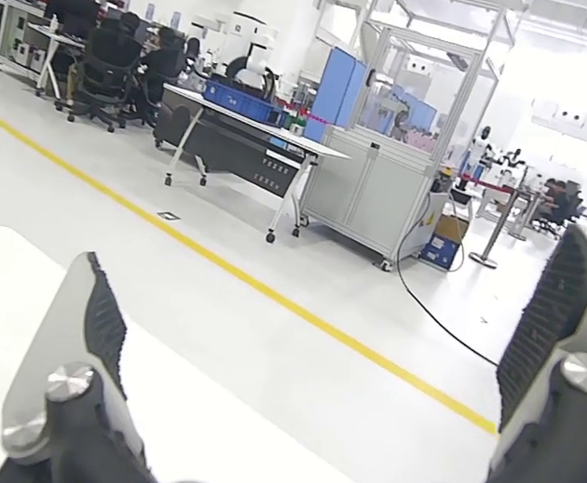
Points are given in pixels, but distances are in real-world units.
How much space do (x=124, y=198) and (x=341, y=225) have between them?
5.389ft

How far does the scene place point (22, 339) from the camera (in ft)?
1.860

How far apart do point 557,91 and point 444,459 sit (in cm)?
584.6

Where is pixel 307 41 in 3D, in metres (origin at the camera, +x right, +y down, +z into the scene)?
(0.269, -3.048, 6.611)

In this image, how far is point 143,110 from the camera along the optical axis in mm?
5200

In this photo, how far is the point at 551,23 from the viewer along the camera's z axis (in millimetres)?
5688

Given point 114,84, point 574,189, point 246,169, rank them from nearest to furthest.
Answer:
point 246,169
point 114,84
point 574,189

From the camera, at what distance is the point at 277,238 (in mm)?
3323

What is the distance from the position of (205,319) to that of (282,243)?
1.305 m

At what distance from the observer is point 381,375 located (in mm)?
2116

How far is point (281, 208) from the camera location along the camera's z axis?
3.482m

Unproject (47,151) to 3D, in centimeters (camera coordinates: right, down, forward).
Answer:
(-187.0, -70.9, 341.8)

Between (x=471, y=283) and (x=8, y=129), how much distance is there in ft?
13.161

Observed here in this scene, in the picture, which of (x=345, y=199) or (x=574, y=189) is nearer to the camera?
(x=345, y=199)

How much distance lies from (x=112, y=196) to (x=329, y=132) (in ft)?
5.516

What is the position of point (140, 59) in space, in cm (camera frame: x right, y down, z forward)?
(-164.3, -202.5, 482.9)

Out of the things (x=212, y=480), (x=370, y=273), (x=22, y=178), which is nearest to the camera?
(x=212, y=480)

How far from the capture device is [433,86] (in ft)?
11.256

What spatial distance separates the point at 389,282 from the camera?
3.225m

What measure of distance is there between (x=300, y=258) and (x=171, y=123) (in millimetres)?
1992

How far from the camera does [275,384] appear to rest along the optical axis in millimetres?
1828

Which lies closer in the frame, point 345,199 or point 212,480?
point 212,480

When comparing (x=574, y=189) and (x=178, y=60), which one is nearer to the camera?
(x=178, y=60)
